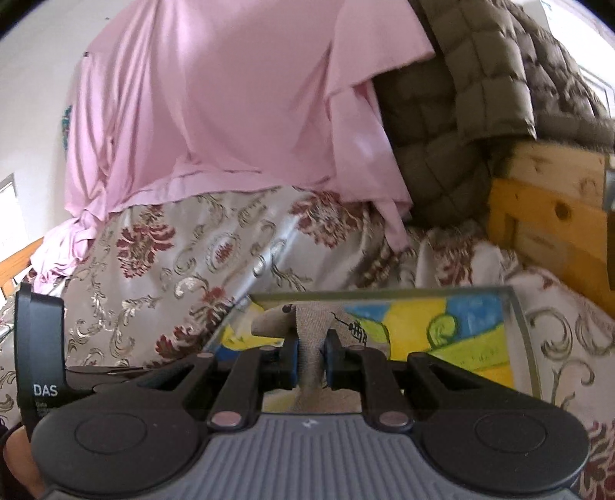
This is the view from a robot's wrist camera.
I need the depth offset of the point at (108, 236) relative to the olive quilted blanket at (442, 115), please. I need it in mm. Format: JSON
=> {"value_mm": 92}
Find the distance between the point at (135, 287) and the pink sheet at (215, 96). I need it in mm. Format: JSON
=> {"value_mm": 602}
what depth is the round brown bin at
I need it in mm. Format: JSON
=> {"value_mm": null}
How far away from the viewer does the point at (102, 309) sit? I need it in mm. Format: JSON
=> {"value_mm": 389}
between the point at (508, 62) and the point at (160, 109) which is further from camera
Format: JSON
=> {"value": "point at (160, 109)"}
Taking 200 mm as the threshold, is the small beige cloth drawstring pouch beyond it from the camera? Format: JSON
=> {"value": false}
